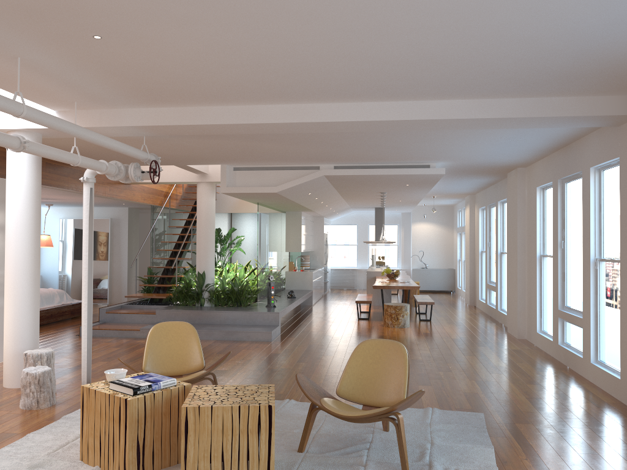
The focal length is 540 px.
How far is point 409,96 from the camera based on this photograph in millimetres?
4847

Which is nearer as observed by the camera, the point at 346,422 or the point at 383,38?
the point at 383,38

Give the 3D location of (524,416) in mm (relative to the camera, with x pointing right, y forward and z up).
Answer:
(1822, 4690, -1568)

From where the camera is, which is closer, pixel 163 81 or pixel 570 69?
pixel 570 69

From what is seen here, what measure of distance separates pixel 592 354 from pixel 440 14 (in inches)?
175

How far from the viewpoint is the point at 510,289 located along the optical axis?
9060 mm

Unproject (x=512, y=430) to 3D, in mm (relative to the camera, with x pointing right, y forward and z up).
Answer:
(1586, 4333, -1561)

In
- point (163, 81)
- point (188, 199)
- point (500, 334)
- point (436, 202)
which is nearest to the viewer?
point (163, 81)

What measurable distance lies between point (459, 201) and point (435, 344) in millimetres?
8095

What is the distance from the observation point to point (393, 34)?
3.41 meters

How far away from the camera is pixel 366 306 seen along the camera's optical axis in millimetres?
12975

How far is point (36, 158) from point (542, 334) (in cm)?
686

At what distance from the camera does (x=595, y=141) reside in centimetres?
579

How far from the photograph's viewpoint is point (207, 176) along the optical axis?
962 cm

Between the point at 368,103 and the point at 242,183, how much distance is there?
12.7 feet

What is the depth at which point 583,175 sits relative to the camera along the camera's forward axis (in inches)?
242

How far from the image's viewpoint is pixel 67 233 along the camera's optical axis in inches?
523

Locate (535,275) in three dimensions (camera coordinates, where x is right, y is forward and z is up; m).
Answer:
(3.28, 8.03, -0.59)

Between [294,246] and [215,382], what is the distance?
8.59 meters

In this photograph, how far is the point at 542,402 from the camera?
5115 millimetres

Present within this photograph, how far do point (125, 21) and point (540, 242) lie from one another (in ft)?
21.8

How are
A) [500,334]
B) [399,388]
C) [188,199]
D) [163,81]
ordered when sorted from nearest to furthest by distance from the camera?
[399,388] < [163,81] < [500,334] < [188,199]

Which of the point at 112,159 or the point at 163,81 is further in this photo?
the point at 112,159
